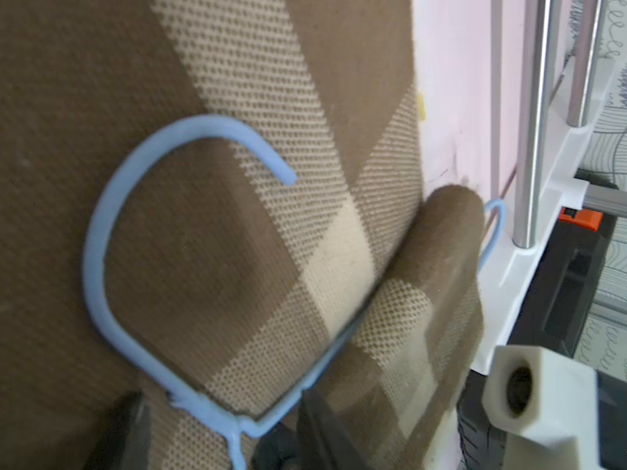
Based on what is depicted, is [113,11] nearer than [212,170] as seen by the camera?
Yes

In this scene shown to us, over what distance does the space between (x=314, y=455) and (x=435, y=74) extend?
0.217 meters

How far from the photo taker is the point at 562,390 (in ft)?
0.602

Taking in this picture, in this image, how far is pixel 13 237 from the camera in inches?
2.32

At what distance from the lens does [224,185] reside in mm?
93

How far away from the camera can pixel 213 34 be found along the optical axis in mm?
79

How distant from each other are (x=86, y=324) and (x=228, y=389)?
0.054 meters

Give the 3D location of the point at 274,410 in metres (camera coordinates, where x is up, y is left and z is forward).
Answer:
(-0.054, 0.015, 0.144)

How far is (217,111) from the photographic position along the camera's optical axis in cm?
8.7

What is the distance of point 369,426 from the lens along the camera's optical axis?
175 mm

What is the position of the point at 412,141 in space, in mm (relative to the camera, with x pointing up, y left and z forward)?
(36, -38, 177)

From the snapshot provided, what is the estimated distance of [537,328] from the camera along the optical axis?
0.569 m

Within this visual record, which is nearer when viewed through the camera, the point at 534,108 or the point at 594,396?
the point at 594,396

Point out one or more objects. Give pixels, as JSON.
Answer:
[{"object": "hanger", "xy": [95, 237]}]

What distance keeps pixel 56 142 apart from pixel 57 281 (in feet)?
0.078

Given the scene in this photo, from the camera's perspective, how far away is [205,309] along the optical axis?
0.329 ft

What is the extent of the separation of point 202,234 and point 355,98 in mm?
66
